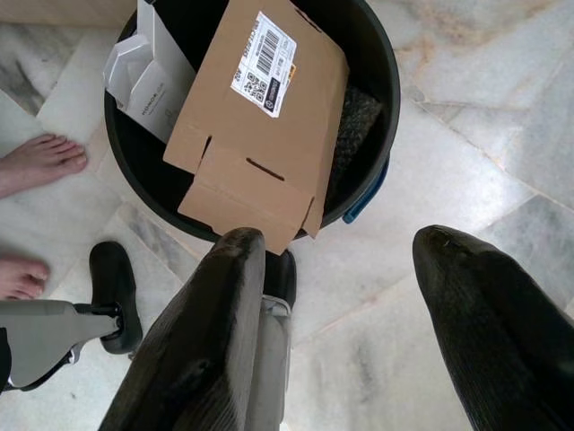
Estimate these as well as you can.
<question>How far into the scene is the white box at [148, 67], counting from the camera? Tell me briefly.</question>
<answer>Roughly 350 mm.</answer>
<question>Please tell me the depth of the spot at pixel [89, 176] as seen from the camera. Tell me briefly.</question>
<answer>Somewhere near 664 mm.</answer>
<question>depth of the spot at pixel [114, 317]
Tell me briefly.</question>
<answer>Somewhere near 574 mm.</answer>
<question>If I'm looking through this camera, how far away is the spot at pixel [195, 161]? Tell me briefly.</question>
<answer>Looks like 283 mm.</answer>
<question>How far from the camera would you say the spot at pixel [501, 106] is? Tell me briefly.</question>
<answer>621 mm or so.</answer>
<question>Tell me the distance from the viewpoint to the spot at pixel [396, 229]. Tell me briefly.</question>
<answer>628 mm.</answer>
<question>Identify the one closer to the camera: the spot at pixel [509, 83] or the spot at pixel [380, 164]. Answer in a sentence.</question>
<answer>The spot at pixel [380, 164] sits closer.</answer>
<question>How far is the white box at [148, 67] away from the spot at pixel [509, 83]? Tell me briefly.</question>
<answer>approx 590 mm</answer>
